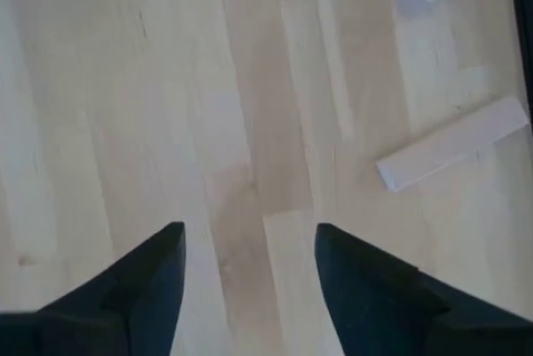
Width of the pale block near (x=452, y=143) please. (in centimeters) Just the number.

2.9

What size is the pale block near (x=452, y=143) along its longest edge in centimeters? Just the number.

12.8

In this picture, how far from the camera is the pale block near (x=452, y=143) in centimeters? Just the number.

31.3

